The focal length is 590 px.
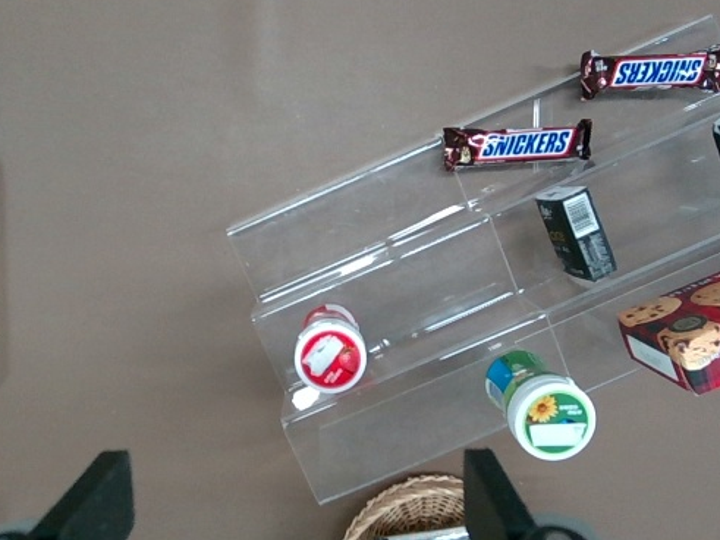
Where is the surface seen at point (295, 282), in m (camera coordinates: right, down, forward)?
(-0.063, 0.012, 0.567)

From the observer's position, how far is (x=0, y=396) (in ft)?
1.876

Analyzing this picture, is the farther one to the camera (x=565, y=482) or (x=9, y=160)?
(x=565, y=482)

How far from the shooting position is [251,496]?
0.600 metres

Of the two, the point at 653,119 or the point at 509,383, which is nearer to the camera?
the point at 509,383

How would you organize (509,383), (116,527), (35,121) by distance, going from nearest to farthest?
(116,527), (509,383), (35,121)

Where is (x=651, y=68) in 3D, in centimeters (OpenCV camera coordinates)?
(25.6, -17.8, 52.0)

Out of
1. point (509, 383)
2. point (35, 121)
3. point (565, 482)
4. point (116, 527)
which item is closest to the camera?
point (116, 527)

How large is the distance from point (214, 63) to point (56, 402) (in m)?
0.368

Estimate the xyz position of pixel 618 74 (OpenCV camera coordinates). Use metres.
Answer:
(0.229, -0.174, 0.523)

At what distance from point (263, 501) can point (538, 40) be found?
53.1 centimetres

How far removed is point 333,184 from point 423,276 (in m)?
0.126

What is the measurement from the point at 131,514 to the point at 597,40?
0.574 m

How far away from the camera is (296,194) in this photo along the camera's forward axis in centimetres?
55.8

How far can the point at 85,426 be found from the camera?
1.906 feet

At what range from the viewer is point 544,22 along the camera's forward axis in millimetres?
553

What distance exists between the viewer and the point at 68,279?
0.559 meters

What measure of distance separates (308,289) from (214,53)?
9.44 inches

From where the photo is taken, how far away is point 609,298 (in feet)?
1.610

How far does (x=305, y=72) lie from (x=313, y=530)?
1.511 ft

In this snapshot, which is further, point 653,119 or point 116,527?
point 653,119

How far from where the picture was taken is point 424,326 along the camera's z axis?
0.583 m

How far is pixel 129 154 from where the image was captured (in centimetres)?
54.6
